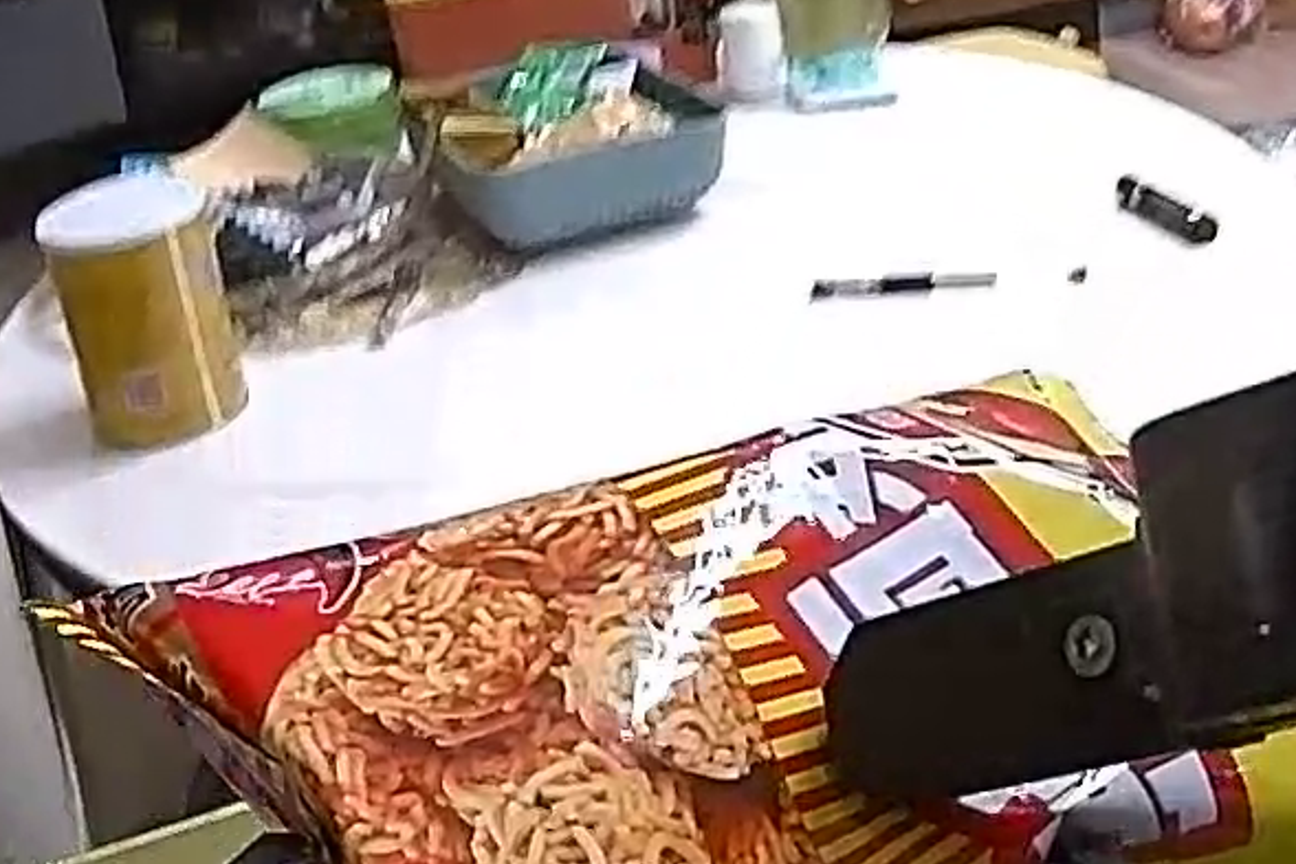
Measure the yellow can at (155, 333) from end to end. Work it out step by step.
Physical span ≈ 13.5 cm
Endpoints: (108, 178), (187, 437)
Span in the image = √((187 - 108)² + (437 - 178)²) = 271 px
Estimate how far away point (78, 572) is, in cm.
70.7
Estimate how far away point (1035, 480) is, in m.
0.178
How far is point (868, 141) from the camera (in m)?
1.045
